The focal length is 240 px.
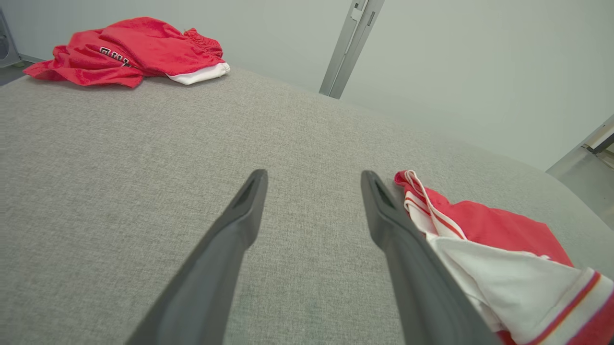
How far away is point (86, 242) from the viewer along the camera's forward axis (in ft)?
0.490

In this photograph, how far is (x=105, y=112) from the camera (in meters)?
0.233

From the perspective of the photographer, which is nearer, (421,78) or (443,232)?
(443,232)

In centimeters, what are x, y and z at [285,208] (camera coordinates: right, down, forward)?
(-1.9, 3.9, 21.4)

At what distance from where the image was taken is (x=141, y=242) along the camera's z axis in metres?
0.161

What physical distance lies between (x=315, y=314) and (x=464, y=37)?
0.786 m

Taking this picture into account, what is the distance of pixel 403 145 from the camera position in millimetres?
370

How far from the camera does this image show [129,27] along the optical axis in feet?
1.080

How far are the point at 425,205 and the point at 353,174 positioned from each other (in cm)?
8.2

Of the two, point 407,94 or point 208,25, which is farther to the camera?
point 407,94

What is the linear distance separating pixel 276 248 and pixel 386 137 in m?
0.263

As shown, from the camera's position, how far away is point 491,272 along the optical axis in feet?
0.573

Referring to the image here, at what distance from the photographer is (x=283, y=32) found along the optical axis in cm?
64.8

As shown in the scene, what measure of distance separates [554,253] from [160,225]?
39.8 cm

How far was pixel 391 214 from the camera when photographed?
8.0 centimetres

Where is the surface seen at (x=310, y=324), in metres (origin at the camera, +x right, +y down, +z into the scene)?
(0.002, 0.110, 0.160)

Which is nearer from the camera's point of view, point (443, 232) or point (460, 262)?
point (460, 262)

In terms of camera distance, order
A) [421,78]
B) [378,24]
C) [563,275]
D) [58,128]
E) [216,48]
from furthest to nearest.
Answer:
[421,78], [378,24], [216,48], [58,128], [563,275]

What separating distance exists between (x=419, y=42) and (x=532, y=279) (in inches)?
26.30

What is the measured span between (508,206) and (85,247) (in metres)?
0.483

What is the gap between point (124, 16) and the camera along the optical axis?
2.041 ft

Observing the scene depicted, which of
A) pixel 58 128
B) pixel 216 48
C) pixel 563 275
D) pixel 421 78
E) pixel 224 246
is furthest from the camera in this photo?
pixel 421 78

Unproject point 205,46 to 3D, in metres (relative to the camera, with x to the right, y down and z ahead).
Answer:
(-0.174, -0.204, 0.396)
